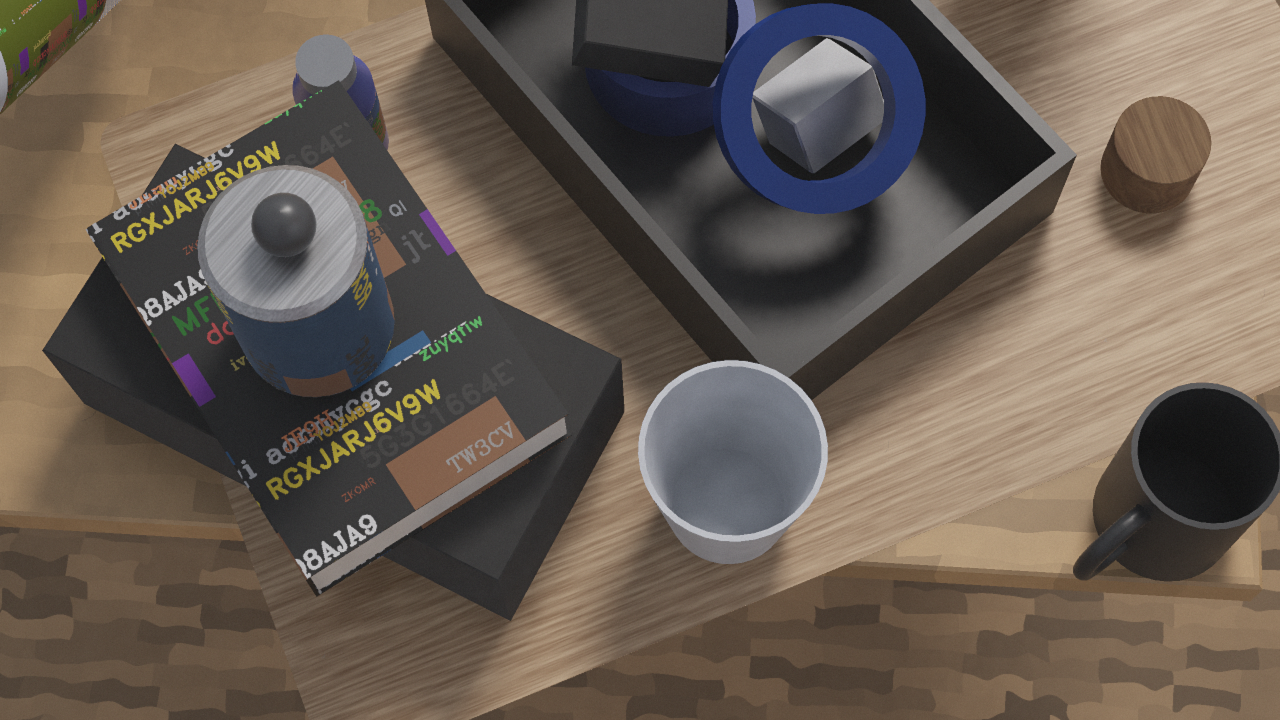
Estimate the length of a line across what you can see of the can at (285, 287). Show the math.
Actual size: about 7.1 cm
Edges: (226, 317), (372, 244)
Size in the image = sqrt((372 - 226)^2 + (317 - 244)^2) = 163 px
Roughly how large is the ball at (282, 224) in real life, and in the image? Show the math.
Actual size: about 2.7 cm
Edges: (260, 202), (306, 247)
Size in the image = sqrt((306 - 260)^2 + (247 - 202)^2) = 64 px
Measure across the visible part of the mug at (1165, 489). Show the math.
Actual size: about 7.1 cm
Edges: (1114, 456), (1239, 536)
Size in the image = sqrt((1239 - 1114)^2 + (536 - 456)^2) = 148 px
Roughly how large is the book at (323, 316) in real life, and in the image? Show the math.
Actual size: about 21.4 cm
Edges: (219, 151), (447, 513)
Size in the image = sqrt((447 - 219)^2 + (513 - 151)^2) = 428 px
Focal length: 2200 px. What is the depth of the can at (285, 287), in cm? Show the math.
Depth = focal length * actual size / size in the image = 2200 * 7.1 / 163 = 95.8 cm
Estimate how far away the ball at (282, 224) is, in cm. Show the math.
Depth = focal length * actual size / size in the image = 2200 * 2.7 / 64 = 92.8 cm
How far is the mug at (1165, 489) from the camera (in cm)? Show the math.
Depth = focal length * actual size / size in the image = 2200 * 7.1 / 148 = 105.5 cm
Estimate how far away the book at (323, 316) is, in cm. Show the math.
Depth = focal length * actual size / size in the image = 2200 * 21.4 / 428 = 110.0 cm
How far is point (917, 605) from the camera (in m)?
1.761
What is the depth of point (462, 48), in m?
1.204
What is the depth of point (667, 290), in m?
1.163
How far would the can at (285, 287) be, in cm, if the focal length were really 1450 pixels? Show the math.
Depth = focal length * actual size / size in the image = 1450 * 7.1 / 163 = 63.2 cm
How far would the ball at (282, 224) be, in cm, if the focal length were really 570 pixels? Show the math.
Depth = focal length * actual size / size in the image = 570 * 2.7 / 64 = 24.0 cm
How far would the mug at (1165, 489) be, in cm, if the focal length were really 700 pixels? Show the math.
Depth = focal length * actual size / size in the image = 700 * 7.1 / 148 = 33.6 cm
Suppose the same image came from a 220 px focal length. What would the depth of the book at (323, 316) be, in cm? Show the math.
Depth = focal length * actual size / size in the image = 220 * 21.4 / 428 = 11.0 cm
